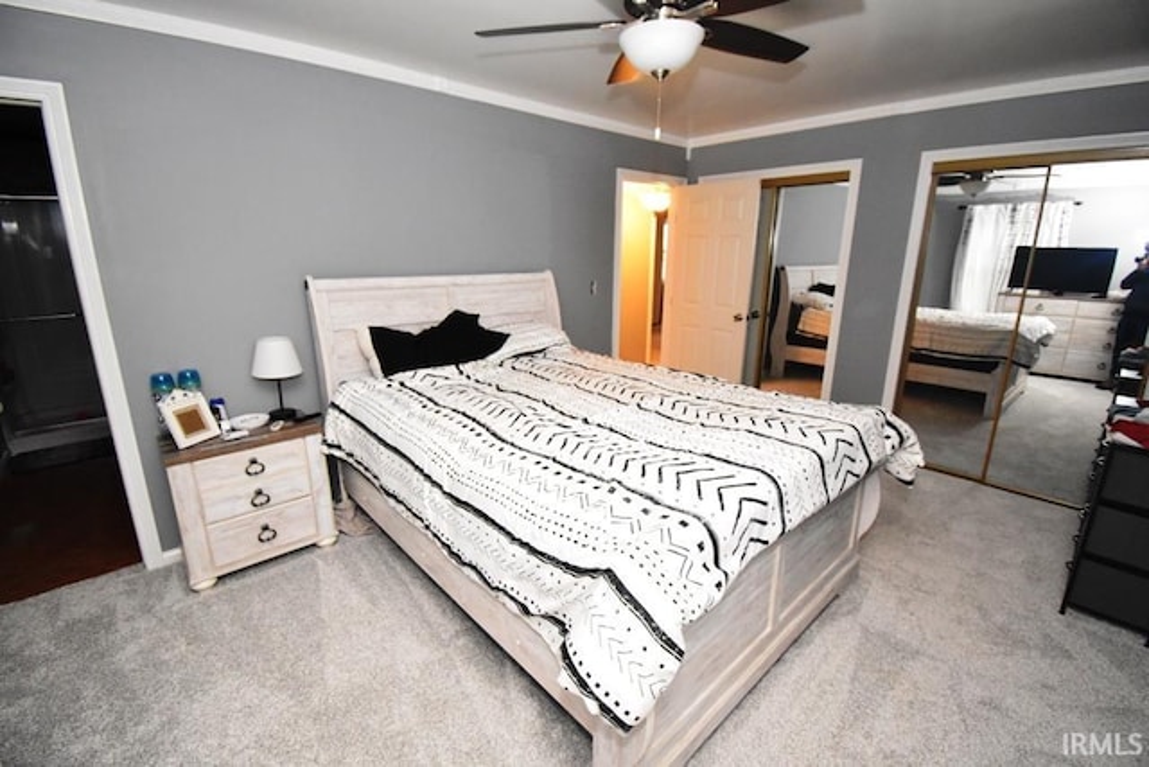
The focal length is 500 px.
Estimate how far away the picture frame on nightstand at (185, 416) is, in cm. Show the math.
Edge pixels: (175, 390), (200, 443)
True size ~ 26.8 cm
Size in the image = sqrt((200 - 175)**2 + (443 - 390)**2) = 59 px
Depth = focal length * true size / size in the image = 500 * 26.8 / 59 = 227.1 cm
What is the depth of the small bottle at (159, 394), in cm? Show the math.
Edge pixels: (152, 373), (165, 429)
True size ~ 26.6 cm
Size in the image = sqrt((165 - 152)**2 + (429 - 373)**2) = 57 px
Depth = focal length * true size / size in the image = 500 * 26.6 / 57 = 233.3 cm
